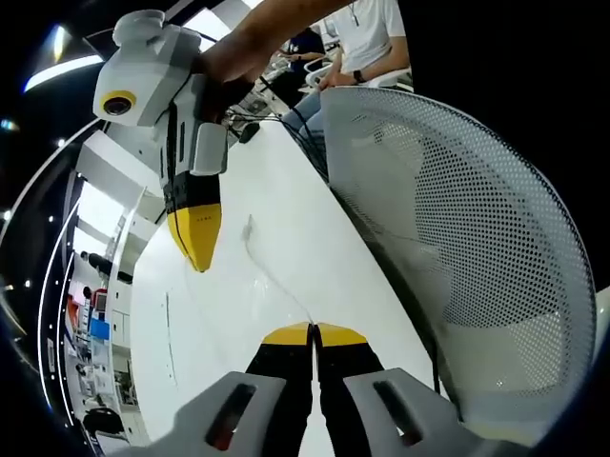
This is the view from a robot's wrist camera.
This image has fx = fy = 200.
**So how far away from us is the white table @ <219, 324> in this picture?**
Approximately 13.5 inches.

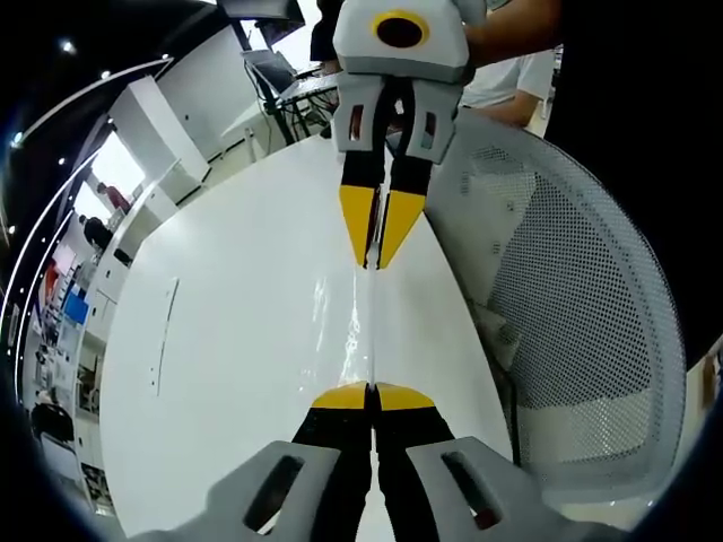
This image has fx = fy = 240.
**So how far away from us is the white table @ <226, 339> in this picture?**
Approximately 13.0 inches.

